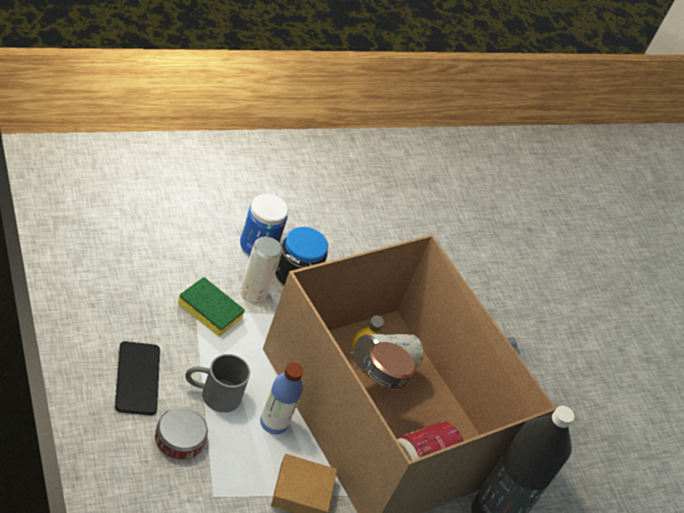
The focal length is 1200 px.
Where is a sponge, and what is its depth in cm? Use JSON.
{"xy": [211, 306], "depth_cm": 219.0}
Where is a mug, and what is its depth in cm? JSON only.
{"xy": [222, 382], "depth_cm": 211.3}
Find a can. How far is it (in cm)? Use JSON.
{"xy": [389, 365], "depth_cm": 200.7}
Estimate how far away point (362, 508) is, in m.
1.998
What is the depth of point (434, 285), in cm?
220.3
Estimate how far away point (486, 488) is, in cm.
201.9
